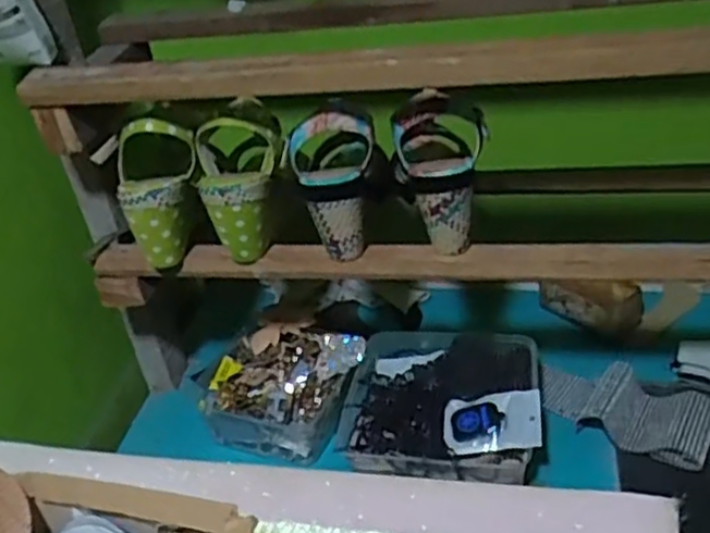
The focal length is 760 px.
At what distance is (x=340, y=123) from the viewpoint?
65.8 centimetres

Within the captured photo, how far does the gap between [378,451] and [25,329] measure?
39.2 centimetres

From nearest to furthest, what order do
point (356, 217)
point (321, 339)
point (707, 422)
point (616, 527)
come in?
point (616, 527), point (356, 217), point (707, 422), point (321, 339)

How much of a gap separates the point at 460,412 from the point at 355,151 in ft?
0.988

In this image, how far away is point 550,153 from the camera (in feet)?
2.600

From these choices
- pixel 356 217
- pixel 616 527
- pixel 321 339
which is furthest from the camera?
pixel 321 339

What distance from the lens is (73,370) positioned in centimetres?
86.8

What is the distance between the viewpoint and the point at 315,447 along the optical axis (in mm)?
816

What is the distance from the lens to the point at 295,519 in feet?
2.004

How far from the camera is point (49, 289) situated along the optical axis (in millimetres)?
840

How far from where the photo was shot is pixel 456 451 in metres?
0.743

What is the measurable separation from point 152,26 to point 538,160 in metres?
0.438

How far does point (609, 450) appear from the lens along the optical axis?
0.785 m

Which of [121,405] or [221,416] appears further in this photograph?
[121,405]

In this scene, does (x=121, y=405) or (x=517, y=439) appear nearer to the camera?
(x=517, y=439)

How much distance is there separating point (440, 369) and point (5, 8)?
1.843 ft

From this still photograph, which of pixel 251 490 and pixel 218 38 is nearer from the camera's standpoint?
pixel 251 490

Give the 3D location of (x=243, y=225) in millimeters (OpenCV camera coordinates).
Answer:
(-104, -38, 703)

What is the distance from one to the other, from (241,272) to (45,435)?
0.917ft

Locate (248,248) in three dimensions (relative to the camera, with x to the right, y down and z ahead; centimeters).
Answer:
(-10.1, -1.7, 72.0)

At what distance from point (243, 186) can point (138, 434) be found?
14.51 inches

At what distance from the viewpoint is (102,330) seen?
914 millimetres

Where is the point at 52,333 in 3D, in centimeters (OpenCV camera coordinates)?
(-33.7, 7.4, 84.2)
